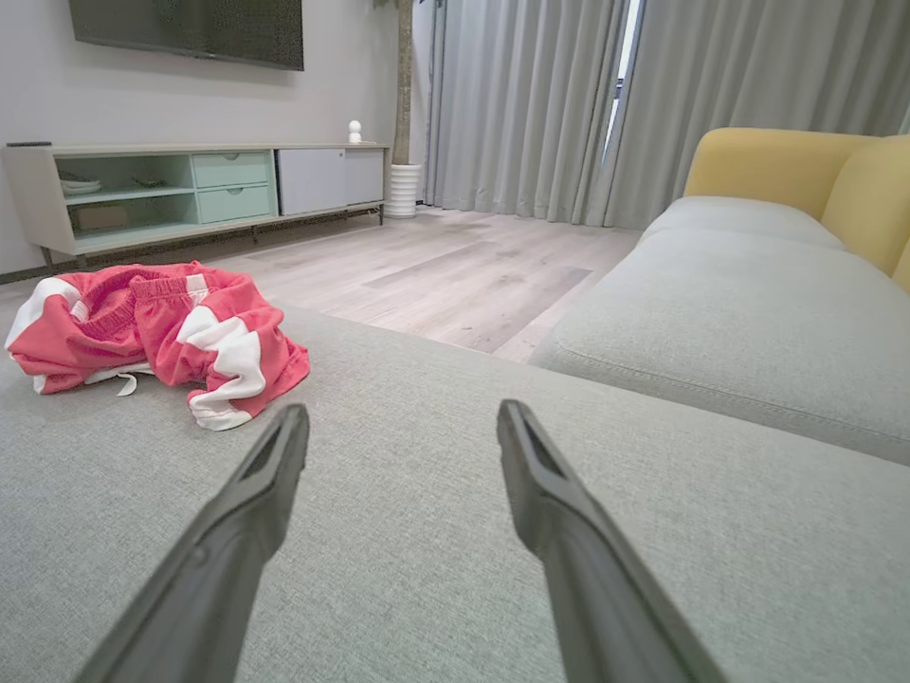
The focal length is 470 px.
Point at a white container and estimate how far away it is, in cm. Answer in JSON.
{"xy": [406, 174], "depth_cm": 326.7}
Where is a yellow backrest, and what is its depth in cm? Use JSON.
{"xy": [894, 169], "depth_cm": 127.5}
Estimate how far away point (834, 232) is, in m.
1.67
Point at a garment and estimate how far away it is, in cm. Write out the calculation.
Position in the image: (173, 321)
Endpoints: (21, 307), (309, 368)
Apparent span = √((309 − 21)² + (368 − 307)²) = 294 px
True span ≈ 24.4 cm
Depth = focal length × true span / apparent span = 470 × 24.4 / 294 = 39.0 cm
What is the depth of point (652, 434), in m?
0.34
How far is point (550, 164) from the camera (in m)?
3.41
